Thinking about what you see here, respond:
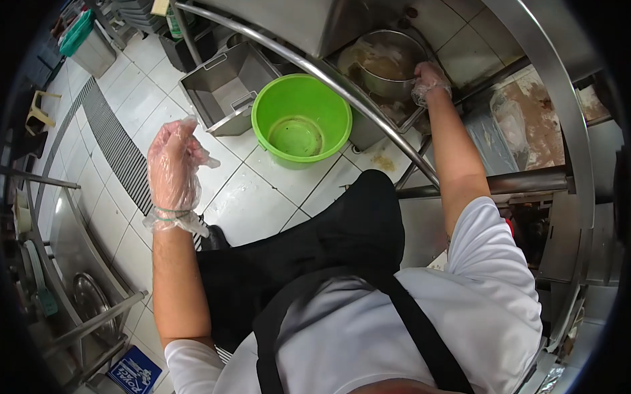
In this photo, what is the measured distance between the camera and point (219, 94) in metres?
0.803

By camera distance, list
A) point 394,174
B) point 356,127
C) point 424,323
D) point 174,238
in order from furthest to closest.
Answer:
point 394,174
point 356,127
point 174,238
point 424,323

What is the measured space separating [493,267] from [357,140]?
2.565ft

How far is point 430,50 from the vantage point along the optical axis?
0.634 m

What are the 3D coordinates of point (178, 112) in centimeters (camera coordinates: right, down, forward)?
(-65.6, -40.8, 76.9)

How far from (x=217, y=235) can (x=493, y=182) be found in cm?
88.2

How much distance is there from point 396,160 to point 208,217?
900 millimetres

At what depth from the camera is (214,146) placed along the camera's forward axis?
0.788 metres

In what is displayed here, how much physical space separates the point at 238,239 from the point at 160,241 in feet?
2.001

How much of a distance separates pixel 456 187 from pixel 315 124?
66.4 cm

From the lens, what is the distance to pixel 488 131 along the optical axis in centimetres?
53.2

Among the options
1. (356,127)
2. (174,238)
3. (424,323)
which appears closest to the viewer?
(424,323)

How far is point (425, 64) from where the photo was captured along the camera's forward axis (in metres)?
0.366

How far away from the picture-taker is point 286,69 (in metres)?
0.754

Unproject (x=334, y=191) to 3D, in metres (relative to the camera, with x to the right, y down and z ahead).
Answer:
(0.081, -0.024, 0.866)

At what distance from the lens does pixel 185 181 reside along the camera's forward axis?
0.723ft

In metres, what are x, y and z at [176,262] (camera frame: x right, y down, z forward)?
(-0.190, 0.089, 0.226)

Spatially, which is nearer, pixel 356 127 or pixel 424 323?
pixel 424 323

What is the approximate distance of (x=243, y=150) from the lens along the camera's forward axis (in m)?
0.817

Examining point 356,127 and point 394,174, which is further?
point 394,174

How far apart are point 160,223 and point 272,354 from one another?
21.0 centimetres

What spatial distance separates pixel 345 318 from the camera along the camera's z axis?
0.231 metres
